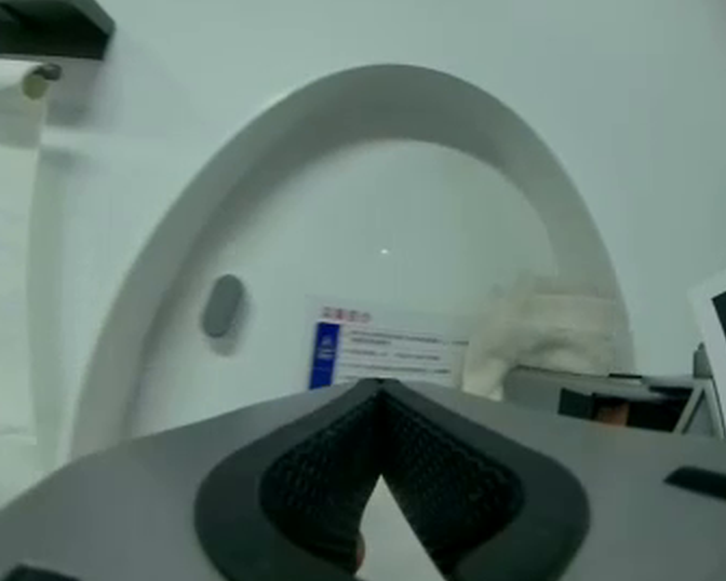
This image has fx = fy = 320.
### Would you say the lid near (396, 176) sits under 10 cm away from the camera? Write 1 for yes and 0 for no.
0

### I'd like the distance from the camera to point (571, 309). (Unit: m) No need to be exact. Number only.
0.17

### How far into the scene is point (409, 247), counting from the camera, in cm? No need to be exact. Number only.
23

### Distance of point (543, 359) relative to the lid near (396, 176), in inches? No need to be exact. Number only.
6

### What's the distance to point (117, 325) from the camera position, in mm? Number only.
142

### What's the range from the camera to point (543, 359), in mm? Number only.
178

